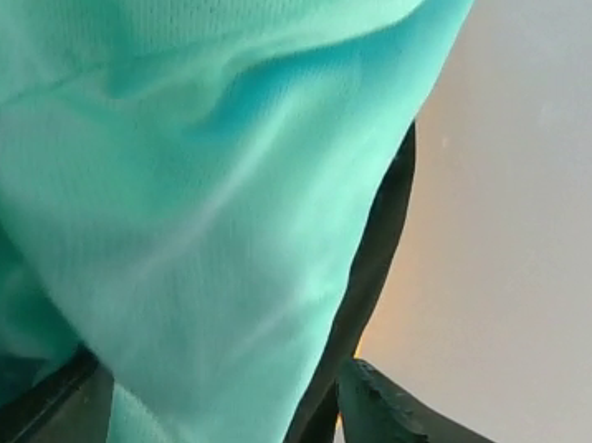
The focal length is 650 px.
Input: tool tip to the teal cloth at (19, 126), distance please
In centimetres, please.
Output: 7.3 centimeters.
